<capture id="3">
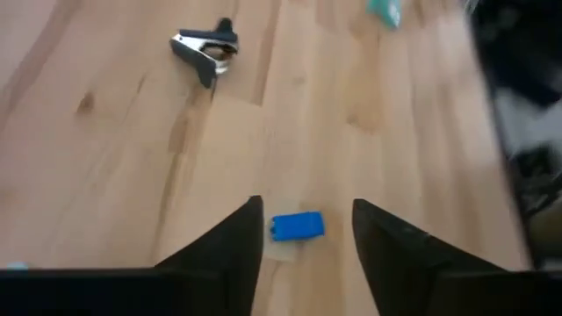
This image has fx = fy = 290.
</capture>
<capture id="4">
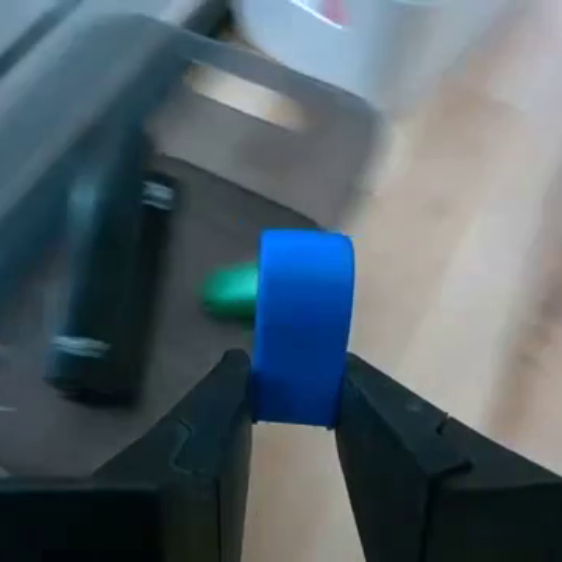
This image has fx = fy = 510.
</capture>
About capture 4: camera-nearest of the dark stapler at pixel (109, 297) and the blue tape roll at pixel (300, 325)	blue tape roll
